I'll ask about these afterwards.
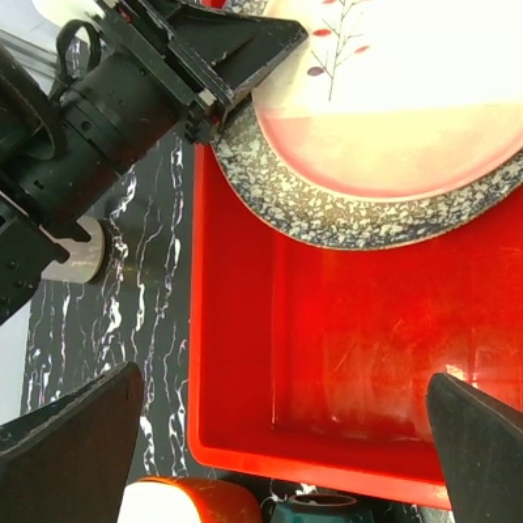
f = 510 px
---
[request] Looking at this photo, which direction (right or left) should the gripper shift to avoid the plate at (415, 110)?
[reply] left
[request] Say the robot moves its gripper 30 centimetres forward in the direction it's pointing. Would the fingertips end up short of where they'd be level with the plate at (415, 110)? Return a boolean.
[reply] false
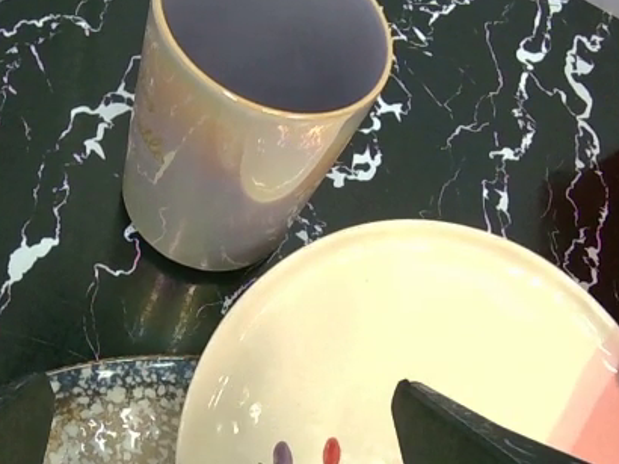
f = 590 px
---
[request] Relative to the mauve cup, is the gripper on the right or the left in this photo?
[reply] left
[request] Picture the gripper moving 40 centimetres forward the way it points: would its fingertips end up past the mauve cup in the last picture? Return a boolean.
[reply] true
